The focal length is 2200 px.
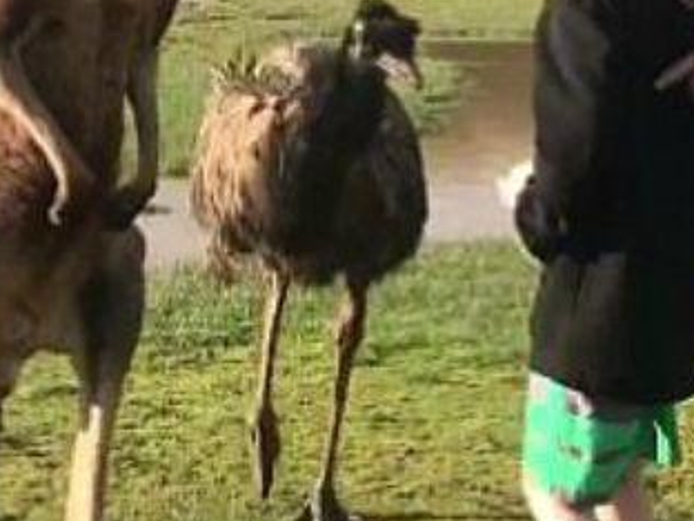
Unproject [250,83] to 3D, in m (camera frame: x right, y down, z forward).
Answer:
(-0.25, -0.45, 5.65)

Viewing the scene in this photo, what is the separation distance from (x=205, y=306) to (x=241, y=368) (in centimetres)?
99

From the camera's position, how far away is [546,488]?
370 centimetres

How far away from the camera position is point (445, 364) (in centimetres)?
725

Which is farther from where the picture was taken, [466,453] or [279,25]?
[279,25]

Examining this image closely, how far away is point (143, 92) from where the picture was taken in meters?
4.43

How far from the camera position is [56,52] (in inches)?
167

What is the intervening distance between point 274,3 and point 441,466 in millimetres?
17684

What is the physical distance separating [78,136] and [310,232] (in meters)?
1.24

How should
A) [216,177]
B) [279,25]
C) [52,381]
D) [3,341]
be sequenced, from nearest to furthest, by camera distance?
[3,341] → [216,177] → [52,381] → [279,25]

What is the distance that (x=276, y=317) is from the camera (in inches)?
218

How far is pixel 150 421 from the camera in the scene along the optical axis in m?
6.36

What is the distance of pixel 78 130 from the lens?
170 inches

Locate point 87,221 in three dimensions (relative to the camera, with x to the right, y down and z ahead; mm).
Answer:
(-511, -77, 4372)

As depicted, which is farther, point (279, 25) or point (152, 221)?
point (279, 25)

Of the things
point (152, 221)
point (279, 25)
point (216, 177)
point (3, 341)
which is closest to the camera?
point (3, 341)

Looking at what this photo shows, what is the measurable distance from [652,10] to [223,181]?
227cm

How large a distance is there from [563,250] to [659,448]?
422 mm

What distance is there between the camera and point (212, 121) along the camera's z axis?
5.88 metres

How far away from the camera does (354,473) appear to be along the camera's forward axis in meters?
5.86

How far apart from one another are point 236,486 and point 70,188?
164 cm

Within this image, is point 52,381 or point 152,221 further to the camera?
point 152,221

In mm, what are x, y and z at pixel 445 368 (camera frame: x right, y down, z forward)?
(323, 351, 7184)
